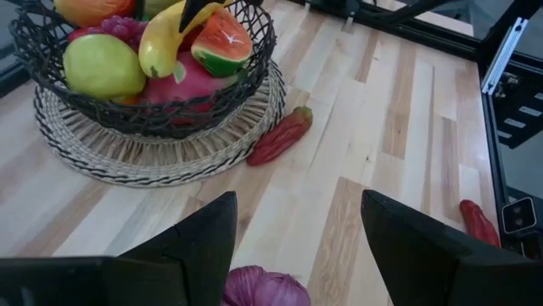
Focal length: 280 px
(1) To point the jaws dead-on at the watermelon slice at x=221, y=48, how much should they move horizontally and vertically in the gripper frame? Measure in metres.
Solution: In gripper coordinates, pointing the fingers straight at the watermelon slice at x=221, y=48 calls for a shift of 0.075 metres to the left and 0.065 metres up.
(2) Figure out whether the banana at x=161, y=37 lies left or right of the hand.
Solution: Looks like left.
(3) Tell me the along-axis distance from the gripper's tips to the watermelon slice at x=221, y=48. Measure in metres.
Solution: It's 0.265 metres.
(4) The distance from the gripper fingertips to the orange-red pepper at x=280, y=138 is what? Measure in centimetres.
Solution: My estimate: 28.8 centimetres.
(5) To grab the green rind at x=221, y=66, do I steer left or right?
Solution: Hmm, left.
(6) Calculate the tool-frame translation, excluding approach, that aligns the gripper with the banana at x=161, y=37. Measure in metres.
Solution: In gripper coordinates, pointing the fingers straight at the banana at x=161, y=37 calls for a shift of 0.133 metres to the left and 0.075 metres up.
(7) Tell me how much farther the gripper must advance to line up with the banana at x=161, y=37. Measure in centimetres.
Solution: Approx. 22.5 centimetres.
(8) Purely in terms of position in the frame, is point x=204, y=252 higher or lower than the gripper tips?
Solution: Point x=204, y=252 is lower in the frame.
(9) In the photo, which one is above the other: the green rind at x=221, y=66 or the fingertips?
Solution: The green rind at x=221, y=66 appears above the fingertips in the photo.
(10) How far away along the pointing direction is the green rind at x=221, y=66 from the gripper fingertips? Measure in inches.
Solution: Roughly 10.2 inches ahead of the tips.
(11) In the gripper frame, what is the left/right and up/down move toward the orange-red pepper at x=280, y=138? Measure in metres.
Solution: It's 0.002 metres to the left and 0.056 metres down.
